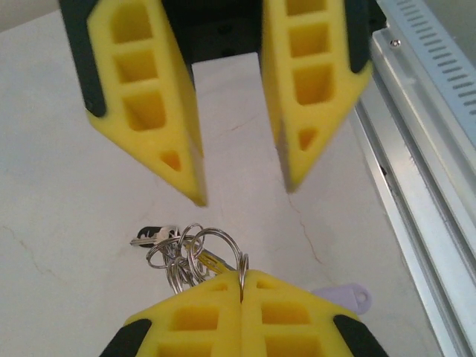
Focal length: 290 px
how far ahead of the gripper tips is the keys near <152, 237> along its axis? 172 mm
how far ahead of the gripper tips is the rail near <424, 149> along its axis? 182 mm
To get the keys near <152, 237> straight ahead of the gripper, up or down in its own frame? Down
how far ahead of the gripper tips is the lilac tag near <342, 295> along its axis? 99 mm
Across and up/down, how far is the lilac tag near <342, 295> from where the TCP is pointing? 80 mm right, then 112 mm down
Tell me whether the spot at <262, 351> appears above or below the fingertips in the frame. Below
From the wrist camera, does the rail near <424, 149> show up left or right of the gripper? Right
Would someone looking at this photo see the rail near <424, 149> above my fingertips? Yes
